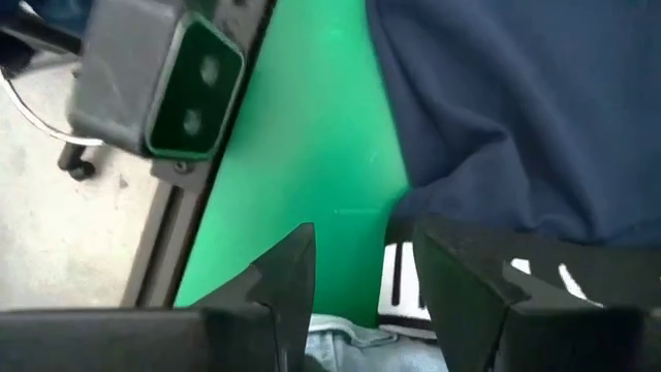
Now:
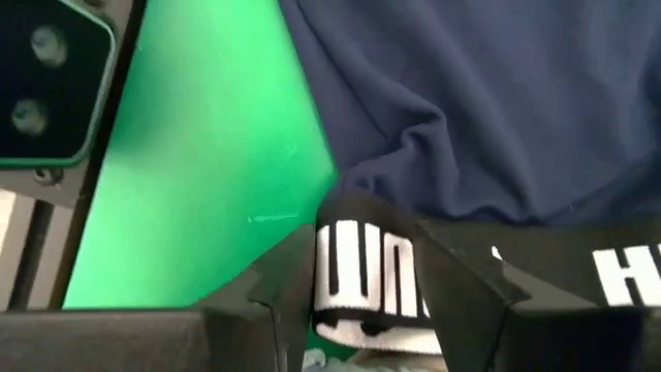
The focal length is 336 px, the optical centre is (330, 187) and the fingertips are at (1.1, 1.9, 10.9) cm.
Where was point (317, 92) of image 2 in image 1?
[397, 114]
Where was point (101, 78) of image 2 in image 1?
[232, 92]
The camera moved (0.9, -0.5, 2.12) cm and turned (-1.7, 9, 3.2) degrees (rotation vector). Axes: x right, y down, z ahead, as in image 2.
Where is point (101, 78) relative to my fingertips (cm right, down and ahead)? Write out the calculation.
Same point in image 1: (232, 92)
Lens distortion: small
Corrected for the turn = (232, 92) rotated by (1.7, -9, -3.2) degrees = (164, 82)
Shift in x = 164 − 101 = 63 px
Pixels from centre = 164 − 330 = -166 px
Depth = (focal length × move right − pixels from centre × move ahead) ÷ shift = (336 × 0.9 − (-166) × 2.12) ÷ 63 = (302.4 − (-351.92)) ÷ 63 = 654.32 ÷ 63 = 10.4 cm
Right of the camera = (x − centre x) × depth ÷ focal length = (101 − 330) × 10.4 ÷ 336 = -7.1 cm
Down from the camera = (y − centre y) × depth ÷ focal length = (78 − 187) × 10.4 ÷ 336 = -3.4 cm
Offset = (right, down, depth) − fingertips = (-7.1, -3.4, 10.4) − (1.1, 1.9, 10.9) = (-8.2, -5.3, -0.5) cm
If I closed now, would that point be between the fingertips? no
